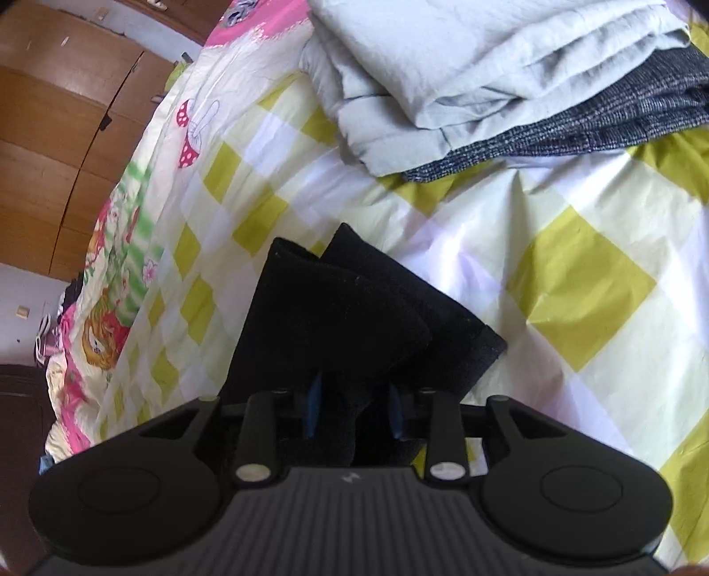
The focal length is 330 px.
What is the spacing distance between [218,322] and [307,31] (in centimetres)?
37.1

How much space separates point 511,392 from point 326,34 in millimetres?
218

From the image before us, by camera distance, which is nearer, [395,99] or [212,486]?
[212,486]

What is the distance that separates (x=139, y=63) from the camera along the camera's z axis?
126.0 cm

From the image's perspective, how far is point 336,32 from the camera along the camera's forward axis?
0.465ft

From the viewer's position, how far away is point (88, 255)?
84.3 cm

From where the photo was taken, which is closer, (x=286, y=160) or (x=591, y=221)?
(x=591, y=221)

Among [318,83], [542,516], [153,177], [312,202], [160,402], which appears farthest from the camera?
[153,177]

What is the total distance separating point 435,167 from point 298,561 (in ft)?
0.56

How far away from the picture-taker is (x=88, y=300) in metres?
0.82

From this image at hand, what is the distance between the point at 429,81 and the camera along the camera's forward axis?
4.59 inches

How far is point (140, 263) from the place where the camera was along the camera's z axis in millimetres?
486

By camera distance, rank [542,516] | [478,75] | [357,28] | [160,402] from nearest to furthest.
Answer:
[542,516]
[478,75]
[357,28]
[160,402]

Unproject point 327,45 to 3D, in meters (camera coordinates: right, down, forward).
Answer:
(-0.011, -0.148, 0.155)

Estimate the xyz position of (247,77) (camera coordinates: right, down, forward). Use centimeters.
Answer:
(-13.7, -30.9, 37.8)

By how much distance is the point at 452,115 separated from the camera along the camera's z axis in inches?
4.92

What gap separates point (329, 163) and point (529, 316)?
17.8cm

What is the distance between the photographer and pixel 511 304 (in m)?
0.14

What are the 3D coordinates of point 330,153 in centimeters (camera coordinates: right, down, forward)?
(-1.1, -10.9, 23.6)

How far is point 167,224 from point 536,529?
1.711ft

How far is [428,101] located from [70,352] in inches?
50.34

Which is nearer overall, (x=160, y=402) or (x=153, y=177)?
(x=160, y=402)

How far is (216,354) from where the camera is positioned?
281mm
